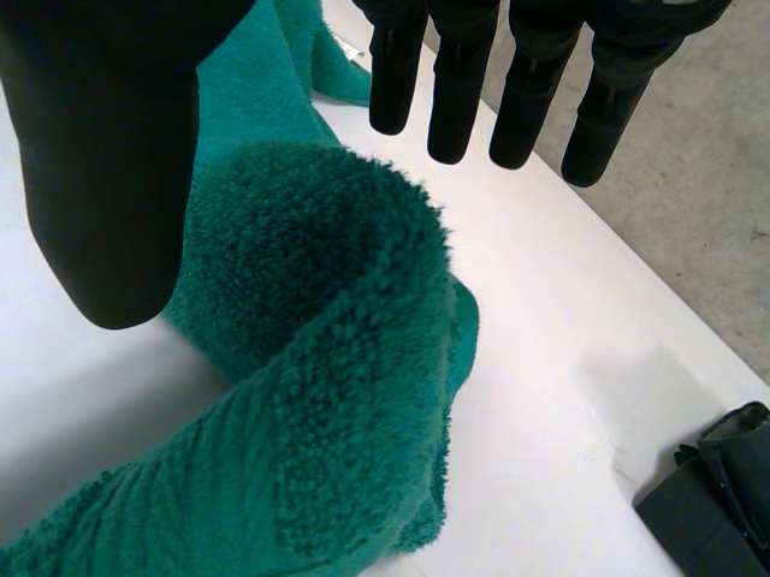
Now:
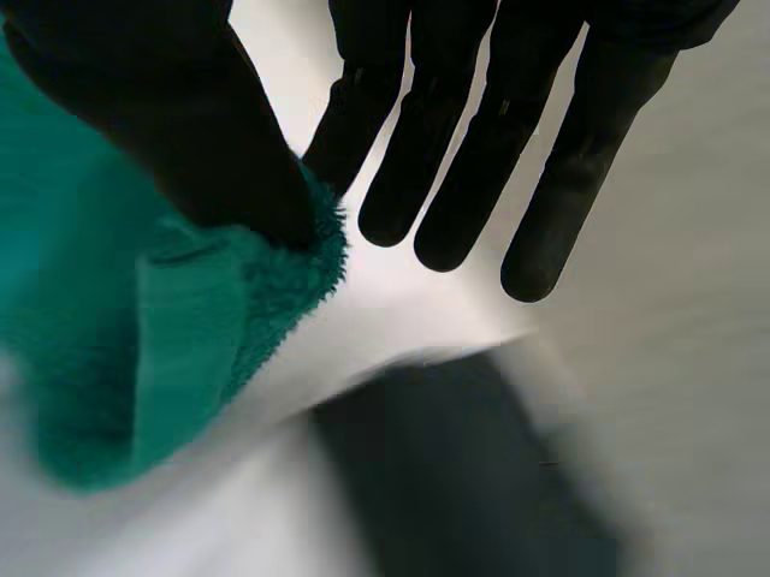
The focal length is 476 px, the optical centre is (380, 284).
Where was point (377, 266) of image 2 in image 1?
[591, 366]
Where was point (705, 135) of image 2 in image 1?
out of view
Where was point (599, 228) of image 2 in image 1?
[757, 278]
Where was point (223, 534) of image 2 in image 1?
out of view
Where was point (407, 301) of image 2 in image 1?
[627, 397]
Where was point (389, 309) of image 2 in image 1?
[618, 410]
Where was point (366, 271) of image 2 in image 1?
[587, 374]
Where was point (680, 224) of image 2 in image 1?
out of view
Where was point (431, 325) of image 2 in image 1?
[654, 418]
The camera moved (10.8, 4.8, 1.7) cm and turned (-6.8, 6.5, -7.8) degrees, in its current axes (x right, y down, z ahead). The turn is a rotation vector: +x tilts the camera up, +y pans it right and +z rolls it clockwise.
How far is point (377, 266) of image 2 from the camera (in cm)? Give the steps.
Match in image 1: (591, 366)
Lens distortion: small
With the camera's turn undone = (591, 366) rotated by (6.8, -6.5, 7.8) degrees = (518, 329)
Shift in x = 518 − 377 = 141 px
Pixels from centre = 518 − 380 = 138 px
Depth = (focal length × move right − pixels from centre × move ahead) / shift = (476 × 10.8 − 138 × 1.7) / 141 = (5140.8 − 234.6) / 141 = 4906.2 / 141 = 34.8 cm
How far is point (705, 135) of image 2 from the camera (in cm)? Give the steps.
Match in image 1: out of view, so can't triangulate
Estimated depth ≈ 47.6 cm
